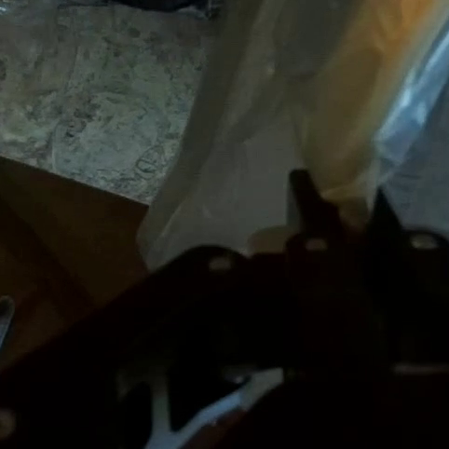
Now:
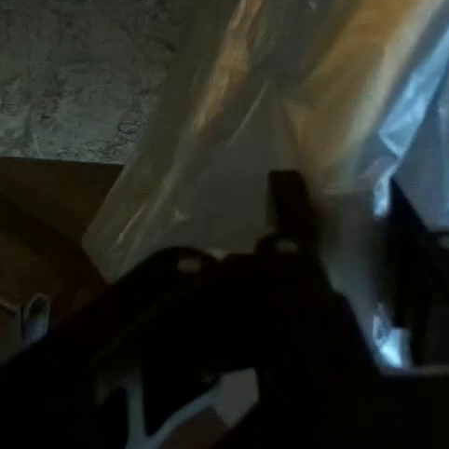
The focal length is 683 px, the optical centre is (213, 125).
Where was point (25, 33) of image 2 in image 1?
[73, 51]
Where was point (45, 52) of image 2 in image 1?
[86, 74]
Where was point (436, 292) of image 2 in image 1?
on the gripper
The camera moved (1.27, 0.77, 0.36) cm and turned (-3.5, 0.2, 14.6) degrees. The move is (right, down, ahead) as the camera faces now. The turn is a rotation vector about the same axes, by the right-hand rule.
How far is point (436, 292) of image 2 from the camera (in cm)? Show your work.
In image 1: it moves with the camera, so can't triangulate
Depth by eye ~ 11.5 cm
